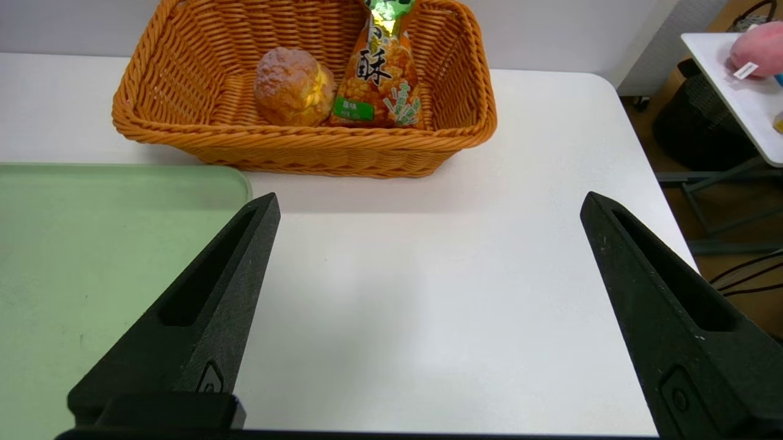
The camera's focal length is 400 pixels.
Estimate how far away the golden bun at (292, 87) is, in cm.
36.5
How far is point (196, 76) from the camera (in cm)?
38.3
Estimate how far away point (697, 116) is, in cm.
136.6
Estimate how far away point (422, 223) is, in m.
0.361
